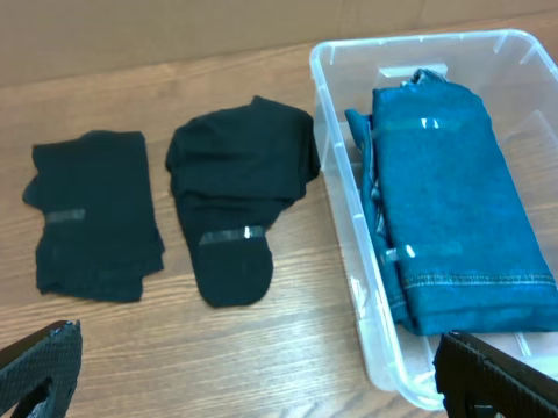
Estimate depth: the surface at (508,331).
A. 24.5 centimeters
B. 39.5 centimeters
B.
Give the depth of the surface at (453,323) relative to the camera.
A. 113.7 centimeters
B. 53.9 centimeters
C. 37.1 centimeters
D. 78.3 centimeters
C.
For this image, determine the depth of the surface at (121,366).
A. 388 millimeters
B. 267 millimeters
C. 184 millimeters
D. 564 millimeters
A.
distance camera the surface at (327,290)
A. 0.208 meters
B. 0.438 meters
B.
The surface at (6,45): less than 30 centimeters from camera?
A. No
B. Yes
A.
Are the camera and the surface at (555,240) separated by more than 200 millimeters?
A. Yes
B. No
A.
